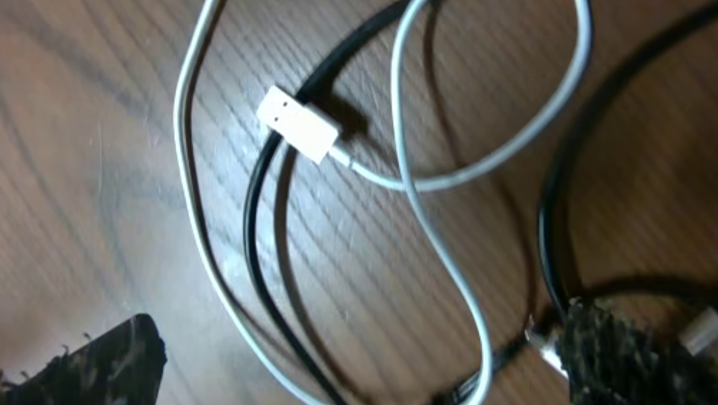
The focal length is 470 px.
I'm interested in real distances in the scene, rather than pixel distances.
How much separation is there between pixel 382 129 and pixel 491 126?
0.04m

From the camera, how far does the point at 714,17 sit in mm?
121

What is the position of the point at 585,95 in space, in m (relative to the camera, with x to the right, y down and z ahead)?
(0.066, -0.031, 0.135)

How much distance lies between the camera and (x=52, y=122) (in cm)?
19.7

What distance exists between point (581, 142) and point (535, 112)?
0.63 inches

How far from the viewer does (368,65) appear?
0.15 m

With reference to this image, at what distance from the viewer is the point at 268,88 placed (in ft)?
0.54

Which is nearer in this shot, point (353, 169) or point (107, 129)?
point (353, 169)

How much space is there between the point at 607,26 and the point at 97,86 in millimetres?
185

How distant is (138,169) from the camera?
189mm

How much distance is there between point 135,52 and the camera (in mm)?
175

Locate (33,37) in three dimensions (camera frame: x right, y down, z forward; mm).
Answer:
(-137, -69, 188)

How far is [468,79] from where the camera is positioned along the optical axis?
0.14m

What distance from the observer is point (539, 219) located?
14.6 centimetres

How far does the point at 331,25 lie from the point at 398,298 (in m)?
0.10

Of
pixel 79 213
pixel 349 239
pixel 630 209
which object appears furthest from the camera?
pixel 79 213

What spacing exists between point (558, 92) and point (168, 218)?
154 millimetres

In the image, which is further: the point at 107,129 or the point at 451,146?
the point at 107,129

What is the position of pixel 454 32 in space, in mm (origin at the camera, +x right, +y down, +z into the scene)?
(29, -52, 141)

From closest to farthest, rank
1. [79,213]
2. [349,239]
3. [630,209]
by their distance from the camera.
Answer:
[630,209] < [349,239] < [79,213]

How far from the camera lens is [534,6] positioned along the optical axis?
0.13 meters
